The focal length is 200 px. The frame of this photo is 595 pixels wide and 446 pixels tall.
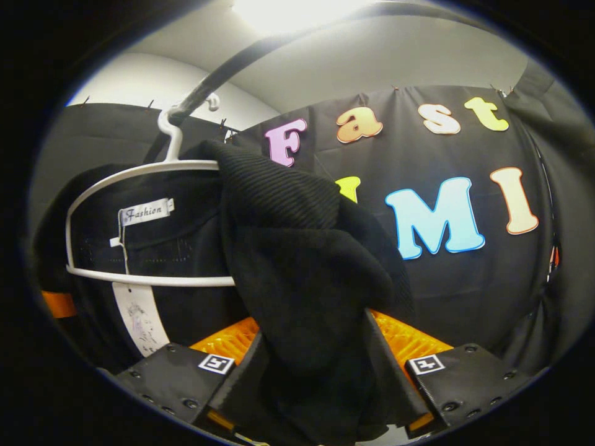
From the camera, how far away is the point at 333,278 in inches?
4.69

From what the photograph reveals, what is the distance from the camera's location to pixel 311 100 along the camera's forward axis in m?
2.287

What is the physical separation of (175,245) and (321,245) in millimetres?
109

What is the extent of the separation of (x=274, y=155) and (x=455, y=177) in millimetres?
897

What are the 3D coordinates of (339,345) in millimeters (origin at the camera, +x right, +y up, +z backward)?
(26, -94, -108)

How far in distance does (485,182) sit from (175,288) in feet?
2.894

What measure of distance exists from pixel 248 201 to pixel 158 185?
0.293ft

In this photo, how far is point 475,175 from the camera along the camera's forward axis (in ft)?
1.648

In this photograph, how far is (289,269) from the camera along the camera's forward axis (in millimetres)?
118

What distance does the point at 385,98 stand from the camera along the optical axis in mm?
738

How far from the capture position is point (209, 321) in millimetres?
120

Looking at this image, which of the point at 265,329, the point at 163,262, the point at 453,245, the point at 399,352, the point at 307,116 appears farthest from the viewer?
the point at 307,116

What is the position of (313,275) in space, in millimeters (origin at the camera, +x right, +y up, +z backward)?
(10, -36, -118)

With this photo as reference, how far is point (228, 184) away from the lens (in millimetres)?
123

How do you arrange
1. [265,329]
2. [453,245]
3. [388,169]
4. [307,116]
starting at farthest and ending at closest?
[307,116] > [388,169] > [453,245] > [265,329]

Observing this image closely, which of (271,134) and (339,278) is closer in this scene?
(339,278)

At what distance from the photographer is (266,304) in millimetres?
110

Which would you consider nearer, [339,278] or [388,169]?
[339,278]

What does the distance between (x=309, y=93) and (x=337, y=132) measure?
195.2 centimetres

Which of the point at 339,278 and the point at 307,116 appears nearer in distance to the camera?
the point at 339,278

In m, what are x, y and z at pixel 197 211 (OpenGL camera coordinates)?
(-0.076, 0.010, -0.137)

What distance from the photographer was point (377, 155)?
2.443 feet

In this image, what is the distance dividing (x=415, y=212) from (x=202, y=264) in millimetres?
701
